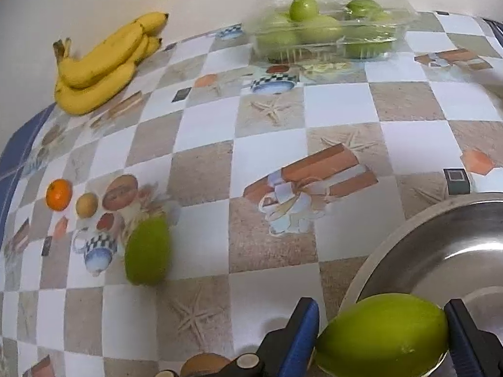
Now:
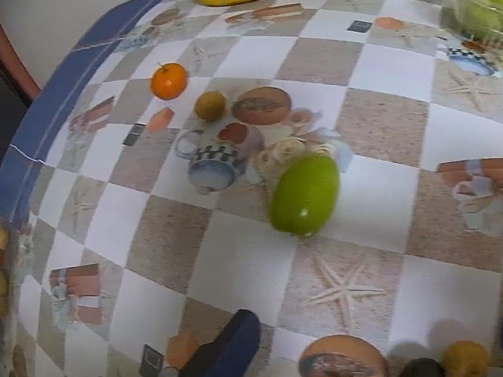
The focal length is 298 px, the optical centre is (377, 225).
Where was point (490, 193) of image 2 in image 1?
[292, 195]
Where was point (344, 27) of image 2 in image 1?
[170, 100]
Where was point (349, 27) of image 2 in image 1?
[174, 98]
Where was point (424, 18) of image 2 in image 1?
[236, 62]
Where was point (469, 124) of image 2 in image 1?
[269, 143]
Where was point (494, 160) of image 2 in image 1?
[294, 164]
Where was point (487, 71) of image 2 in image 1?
[289, 86]
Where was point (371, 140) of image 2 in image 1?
[192, 191]
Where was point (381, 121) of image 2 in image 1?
[198, 171]
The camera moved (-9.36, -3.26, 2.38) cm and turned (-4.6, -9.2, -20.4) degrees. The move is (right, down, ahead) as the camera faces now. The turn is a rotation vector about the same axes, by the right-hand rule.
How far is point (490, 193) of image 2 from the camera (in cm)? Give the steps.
Match in image 1: (292, 195)
Lens distortion: too large to triangulate
Depth by eye ~ 19.9 cm
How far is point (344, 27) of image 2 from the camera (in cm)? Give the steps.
Match in image 1: (170, 100)
Lens distortion: too large to triangulate
Depth by eye ~ 24.9 cm
